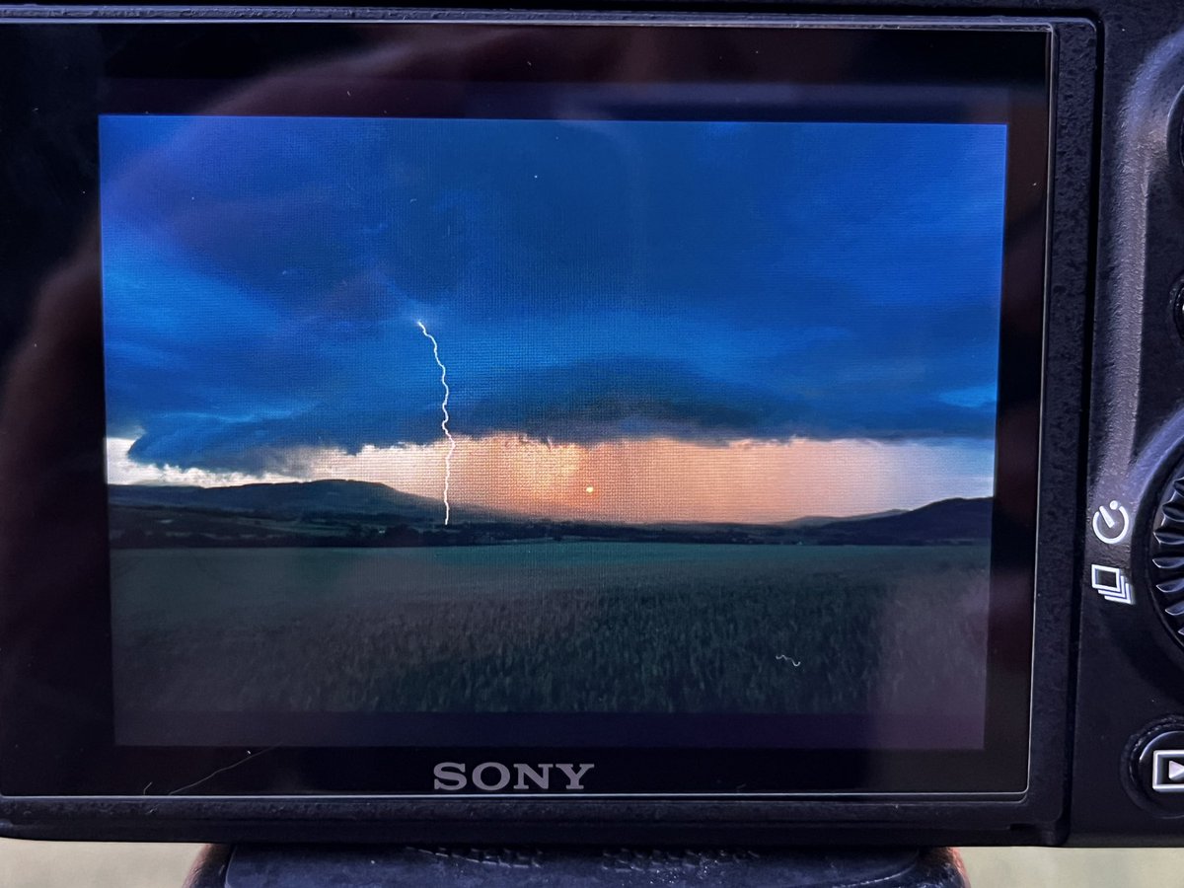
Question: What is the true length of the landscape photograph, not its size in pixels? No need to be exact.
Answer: 0.06 meters

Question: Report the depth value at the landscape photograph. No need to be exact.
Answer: 0.07 meters

